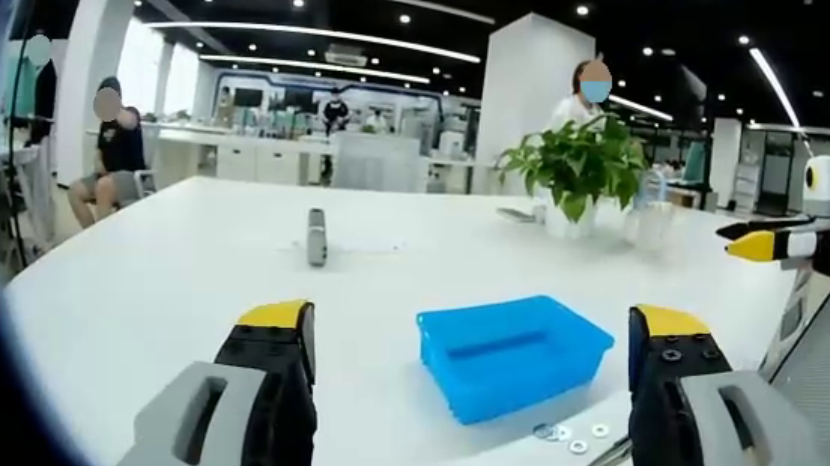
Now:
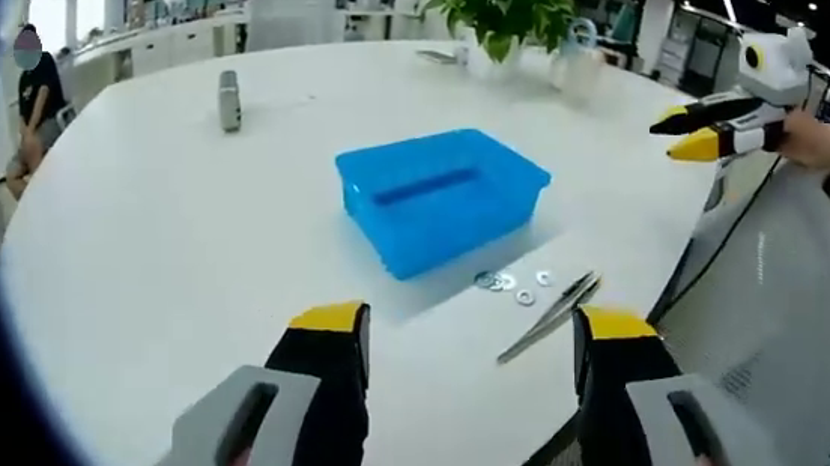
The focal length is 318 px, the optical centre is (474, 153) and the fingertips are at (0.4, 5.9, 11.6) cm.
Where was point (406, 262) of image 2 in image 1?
[472, 410]
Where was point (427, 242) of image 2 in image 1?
[494, 394]
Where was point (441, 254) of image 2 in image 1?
[505, 406]
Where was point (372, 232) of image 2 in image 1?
[443, 381]
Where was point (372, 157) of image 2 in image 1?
[451, 317]
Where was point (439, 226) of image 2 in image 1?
[506, 384]
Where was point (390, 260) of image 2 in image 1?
[457, 407]
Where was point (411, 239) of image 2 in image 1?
[479, 393]
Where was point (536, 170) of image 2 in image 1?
[601, 334]
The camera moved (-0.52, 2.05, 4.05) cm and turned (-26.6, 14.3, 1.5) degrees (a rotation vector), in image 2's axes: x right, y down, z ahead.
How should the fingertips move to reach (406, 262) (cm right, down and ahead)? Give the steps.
Match in image 1: (472, 410)
Lens distortion: too large to triangulate
Depth ≈ 21.7 cm
Right of the camera ≈ -4.9 cm
Down from the camera ≈ 7.9 cm
From the fingertips = (right, down, depth) − fingertips = (-4.9, 7.9, 21.7) − (0.4, 5.9, 11.6) = (-5.3, 2.0, 10.1) cm
Is that point where the fingertips would close? no
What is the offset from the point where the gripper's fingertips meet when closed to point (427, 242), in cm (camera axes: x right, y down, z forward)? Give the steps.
Match in image 1: (494, 394)
Lens distortion: too large to triangulate
Depth ≈ 22.0 cm
Right of the camera ≈ -3.3 cm
Down from the camera ≈ 6.4 cm
From the fingertips = (right, down, depth) − fingertips = (-3.3, 6.4, 22.0) − (0.4, 5.9, 11.6) = (-3.7, 0.5, 10.4) cm
Is that point where the fingertips would close? no
